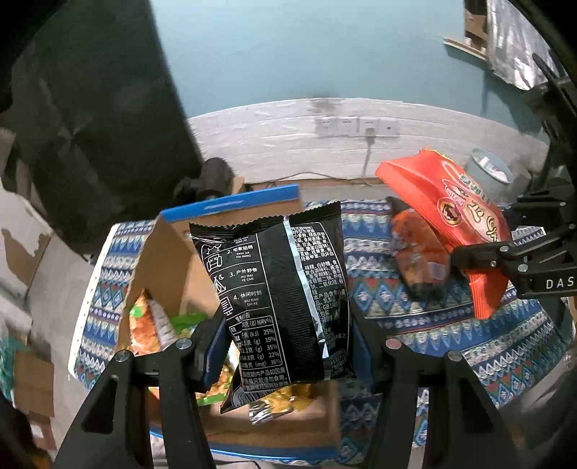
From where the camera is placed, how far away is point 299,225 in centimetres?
11.1

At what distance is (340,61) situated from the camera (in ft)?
1.796

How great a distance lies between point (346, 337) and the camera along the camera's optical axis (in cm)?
8.9

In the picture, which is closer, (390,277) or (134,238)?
(390,277)

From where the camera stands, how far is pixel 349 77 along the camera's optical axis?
23.30 inches

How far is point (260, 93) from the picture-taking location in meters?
0.663

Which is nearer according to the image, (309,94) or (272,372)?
(272,372)

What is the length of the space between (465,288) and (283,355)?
36.3cm

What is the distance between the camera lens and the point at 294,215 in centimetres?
11.5

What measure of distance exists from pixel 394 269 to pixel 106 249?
2.004 feet

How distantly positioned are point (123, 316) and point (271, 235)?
21.9 centimetres

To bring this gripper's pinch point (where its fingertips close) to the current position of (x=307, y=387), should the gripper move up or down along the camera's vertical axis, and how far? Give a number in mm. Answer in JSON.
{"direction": "down", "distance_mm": 119}

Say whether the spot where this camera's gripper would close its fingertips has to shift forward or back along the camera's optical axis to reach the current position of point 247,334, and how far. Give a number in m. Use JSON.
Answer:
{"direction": "back", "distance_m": 0.043}

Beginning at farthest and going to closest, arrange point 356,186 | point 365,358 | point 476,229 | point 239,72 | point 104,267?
point 356,186 → point 239,72 → point 104,267 → point 476,229 → point 365,358

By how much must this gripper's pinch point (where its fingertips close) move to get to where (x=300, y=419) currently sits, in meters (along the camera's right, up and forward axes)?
(0.016, -0.175, 0.071)

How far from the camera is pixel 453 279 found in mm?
293

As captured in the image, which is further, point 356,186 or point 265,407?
point 356,186

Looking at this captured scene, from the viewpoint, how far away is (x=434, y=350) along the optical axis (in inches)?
9.11

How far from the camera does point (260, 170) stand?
0.945m

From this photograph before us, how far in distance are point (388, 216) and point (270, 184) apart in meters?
0.736

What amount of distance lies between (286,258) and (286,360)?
4.6 centimetres

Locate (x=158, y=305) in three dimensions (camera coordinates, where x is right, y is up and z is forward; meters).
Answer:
(-0.133, -0.065, 0.195)

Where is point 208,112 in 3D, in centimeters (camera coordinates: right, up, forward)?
(-30.5, 50.8, 71.6)

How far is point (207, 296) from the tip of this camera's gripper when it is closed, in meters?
0.242

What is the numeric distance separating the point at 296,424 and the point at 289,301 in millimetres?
219

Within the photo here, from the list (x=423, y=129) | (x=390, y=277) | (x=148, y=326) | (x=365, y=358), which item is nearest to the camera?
(x=365, y=358)

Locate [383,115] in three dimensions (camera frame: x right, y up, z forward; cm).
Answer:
(37.1, 49.3, 69.2)
